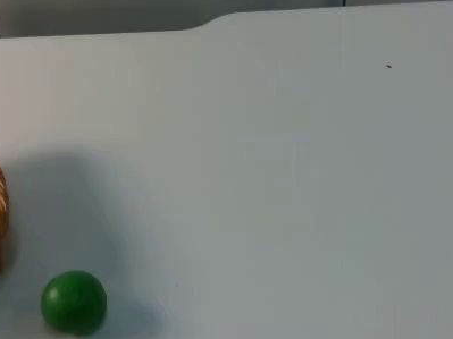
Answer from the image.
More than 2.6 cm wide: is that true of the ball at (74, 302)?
yes
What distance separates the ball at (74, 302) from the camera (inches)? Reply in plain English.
The ball at (74, 302) lies at roughly 18 in from the camera.
